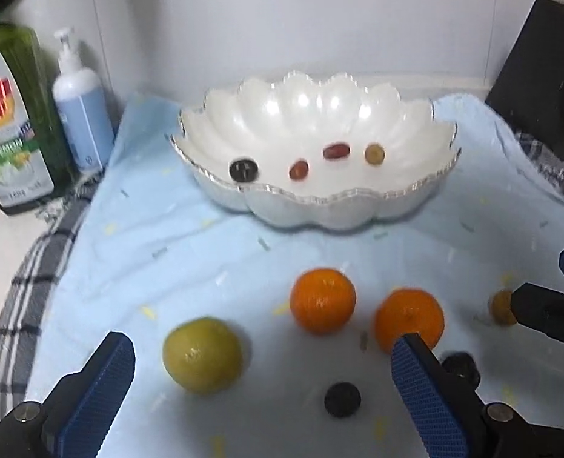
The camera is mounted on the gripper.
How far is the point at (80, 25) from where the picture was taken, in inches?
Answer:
~14.0 inches
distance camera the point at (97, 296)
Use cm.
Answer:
~27.0 centimetres
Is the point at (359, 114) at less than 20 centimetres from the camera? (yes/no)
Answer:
no
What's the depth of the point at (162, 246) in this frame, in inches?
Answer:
~12.3 inches
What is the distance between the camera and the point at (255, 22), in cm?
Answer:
~42.0 centimetres
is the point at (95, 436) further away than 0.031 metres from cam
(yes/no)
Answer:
yes
